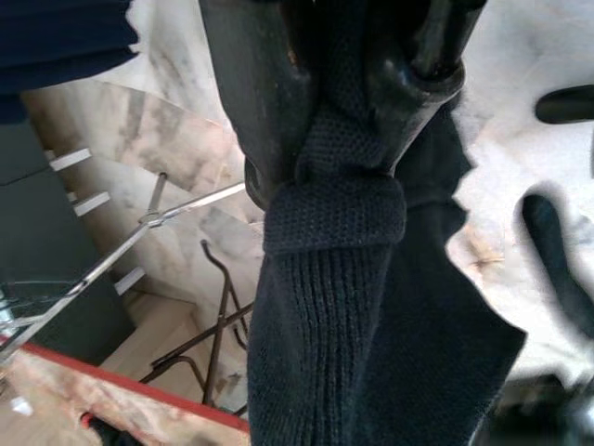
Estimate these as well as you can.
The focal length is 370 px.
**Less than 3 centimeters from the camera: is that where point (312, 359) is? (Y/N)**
N

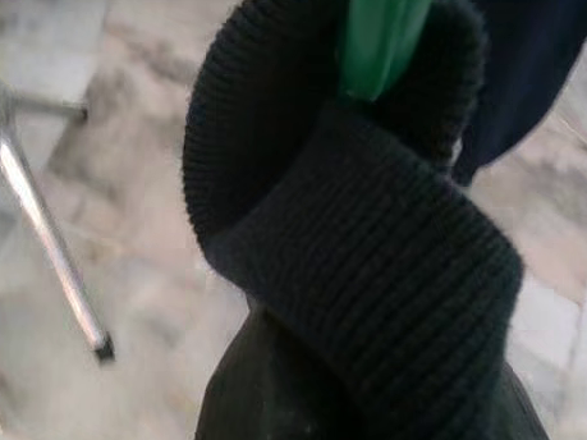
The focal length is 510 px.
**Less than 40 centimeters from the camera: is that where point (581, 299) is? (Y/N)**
N

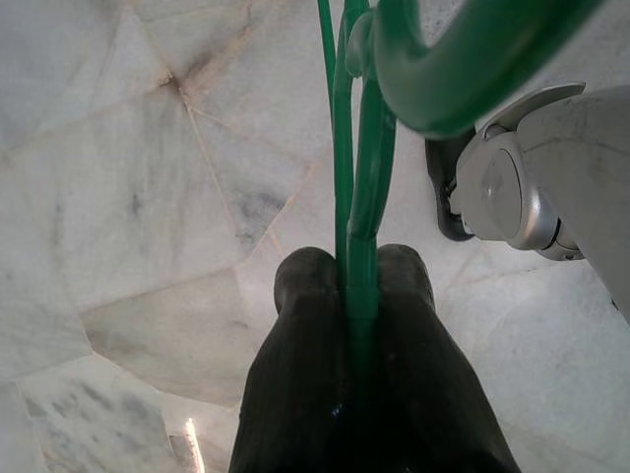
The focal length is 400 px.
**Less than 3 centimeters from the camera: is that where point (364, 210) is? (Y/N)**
N

